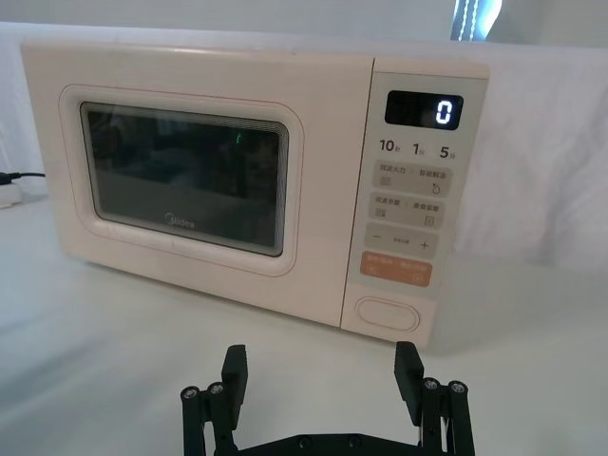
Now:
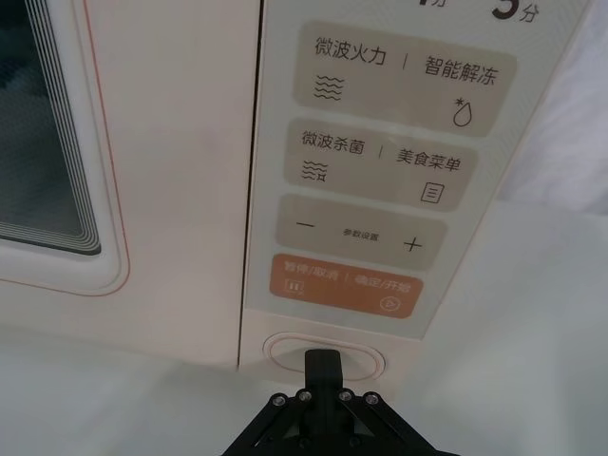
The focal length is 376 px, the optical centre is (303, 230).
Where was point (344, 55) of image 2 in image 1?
[390, 170]
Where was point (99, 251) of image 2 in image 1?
[280, 254]
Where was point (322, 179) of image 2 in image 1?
[383, 215]
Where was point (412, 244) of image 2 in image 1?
[424, 245]
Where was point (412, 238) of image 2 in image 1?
[424, 242]
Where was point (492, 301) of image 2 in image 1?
[509, 320]
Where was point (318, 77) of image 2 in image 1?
[381, 177]
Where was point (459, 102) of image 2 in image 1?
[434, 184]
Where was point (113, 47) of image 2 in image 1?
[309, 169]
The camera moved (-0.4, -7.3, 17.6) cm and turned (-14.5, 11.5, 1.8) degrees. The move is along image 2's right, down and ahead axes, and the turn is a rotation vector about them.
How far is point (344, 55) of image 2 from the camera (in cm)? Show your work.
Match in image 1: (390, 170)
Lens distortion: small
Corrected for the turn = (390, 170) rotated by (14.5, -11.5, -1.8) degrees = (313, 67)
Shift in x = 313 − 344 = -31 px
Pixels from centre = 313 − 303 = 10 px
Depth = (focal length × move right − pixels from centre × move ahead) ÷ shift = (376 × (-0.4) − 10 × 17.6) ÷ (-31) = (-150.4 − 176) ÷ (-31) = -326.4 ÷ (-31) = 10.5 cm
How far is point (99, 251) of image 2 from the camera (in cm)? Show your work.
Match in image 1: (280, 254)
Lens distortion: small
Corrected for the turn = (280, 254) rotated by (14.5, -11.5, -1.8) degrees = (200, 159)
Shift in x = 200 − 99 = 101 px
Pixels from centre = 200 − 303 = -103 px
Depth = (focal length × move right − pixels from centre × move ahead) ÷ shift = (376 × (-0.4) − (-103) × 17.6) ÷ 101 = (-150.4 − (-1812.8)) ÷ 101 = 1662.4 ÷ 101 = 16.5 cm
